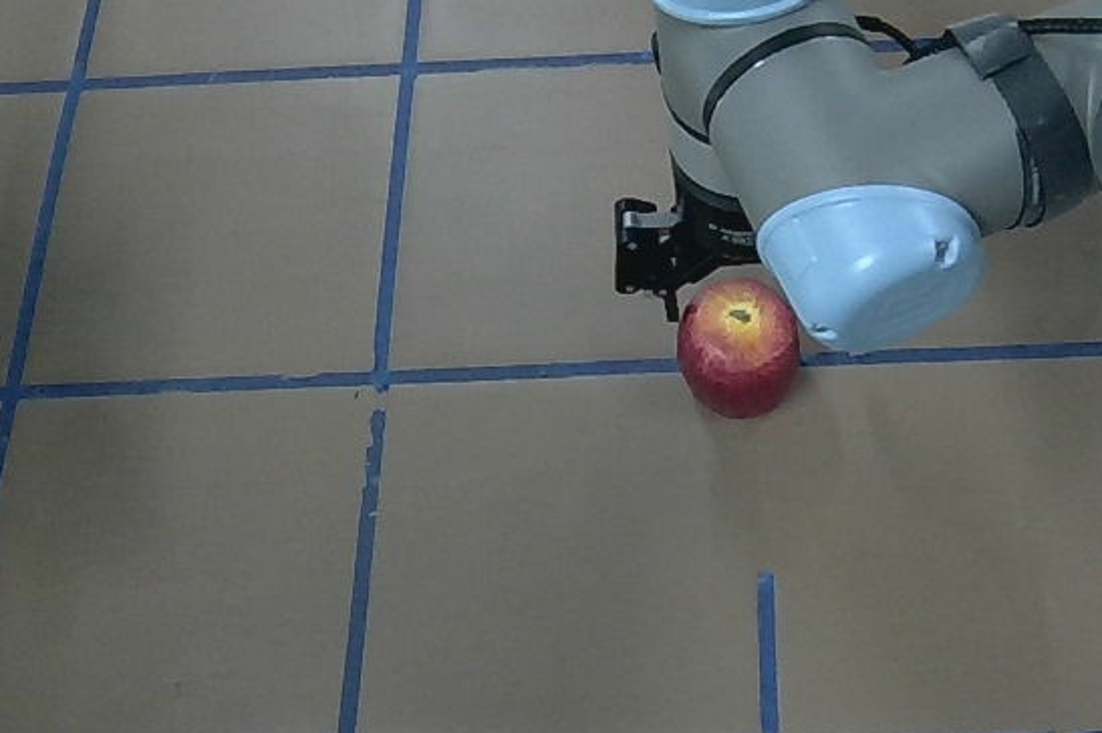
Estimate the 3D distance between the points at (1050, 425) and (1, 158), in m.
0.74
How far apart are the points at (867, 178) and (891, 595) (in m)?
0.36
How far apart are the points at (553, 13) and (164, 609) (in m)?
0.48
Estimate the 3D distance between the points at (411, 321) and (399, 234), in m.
0.07
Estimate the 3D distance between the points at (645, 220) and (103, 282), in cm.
42.4
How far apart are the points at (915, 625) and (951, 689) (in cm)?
4.1
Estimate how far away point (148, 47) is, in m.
1.01
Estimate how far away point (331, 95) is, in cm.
99.0
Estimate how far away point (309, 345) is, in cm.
90.6
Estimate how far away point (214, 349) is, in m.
0.91
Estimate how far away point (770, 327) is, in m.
0.81
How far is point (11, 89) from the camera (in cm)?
100.1
